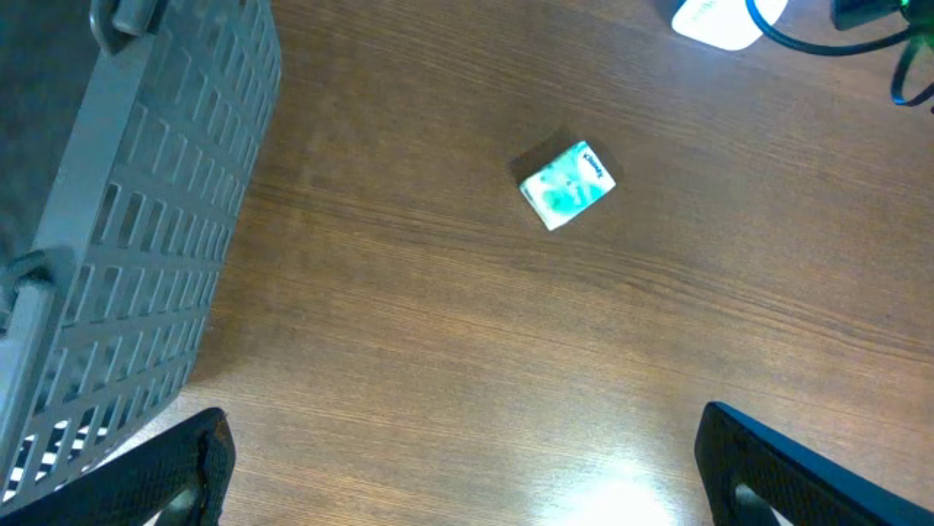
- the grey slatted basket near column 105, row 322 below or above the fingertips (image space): Above.
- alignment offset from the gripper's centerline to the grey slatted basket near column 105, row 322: Left by 7.2 in, then down by 2.3 in.
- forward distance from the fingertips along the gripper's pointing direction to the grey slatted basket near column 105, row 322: 5.0 in.
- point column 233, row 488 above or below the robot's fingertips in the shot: Below.
